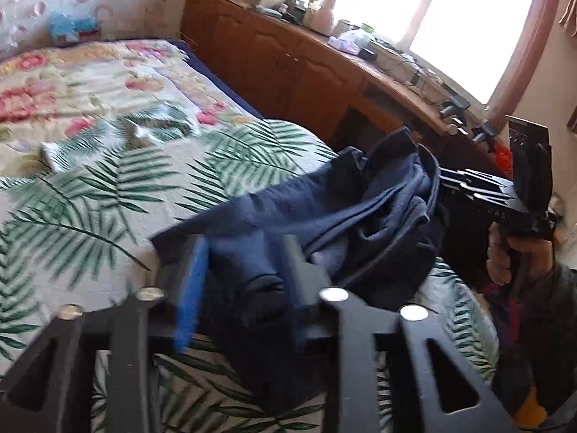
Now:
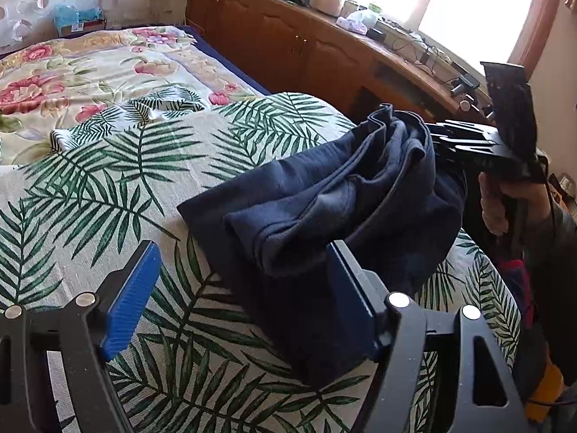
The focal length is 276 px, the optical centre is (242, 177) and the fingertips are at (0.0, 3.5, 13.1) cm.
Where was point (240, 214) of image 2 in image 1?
[211, 246]
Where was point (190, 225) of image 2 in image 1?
[161, 257]
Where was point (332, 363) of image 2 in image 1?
[292, 391]
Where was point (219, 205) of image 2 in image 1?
[189, 238]
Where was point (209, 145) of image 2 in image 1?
[184, 176]
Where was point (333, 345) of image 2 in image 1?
[292, 375]
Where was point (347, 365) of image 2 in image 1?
[306, 396]
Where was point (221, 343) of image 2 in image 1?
[184, 368]
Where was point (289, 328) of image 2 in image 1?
[248, 358]
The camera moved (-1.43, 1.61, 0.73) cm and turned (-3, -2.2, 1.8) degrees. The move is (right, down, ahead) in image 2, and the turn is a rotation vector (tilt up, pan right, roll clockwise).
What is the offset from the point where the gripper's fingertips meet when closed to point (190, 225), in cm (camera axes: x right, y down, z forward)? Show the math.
Match in image 1: (161, 257)
Lens distortion: too large to triangulate
Depth ≈ 17.9 cm
Right of the camera = (x − centre x) × depth ÷ focal length = (190 − 242) × 17.9 ÷ 276 = -3.4 cm
Down from the camera = (y − centre y) × depth ÷ focal length = (225 − 177) × 17.9 ÷ 276 = 3.1 cm
From the fingertips = (right, down, depth) − fingertips = (-3.4, 3.1, 17.9) − (0.0, 3.5, 13.1) = (-3.4, -0.4, 4.8) cm
Would closing now pinch that exact spot? no
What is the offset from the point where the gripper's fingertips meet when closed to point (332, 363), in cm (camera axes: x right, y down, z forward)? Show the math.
Match in image 1: (292, 391)
Lens distortion: too large to triangulate
Depth ≈ 12.8 cm
Right of the camera ≈ 5.3 cm
Down from the camera ≈ 10.9 cm
From the fingertips = (right, down, depth) − fingertips = (5.3, 10.9, 12.8) − (0.0, 3.5, 13.1) = (5.3, 7.4, -0.3) cm
Would closing now pinch that exact spot? no
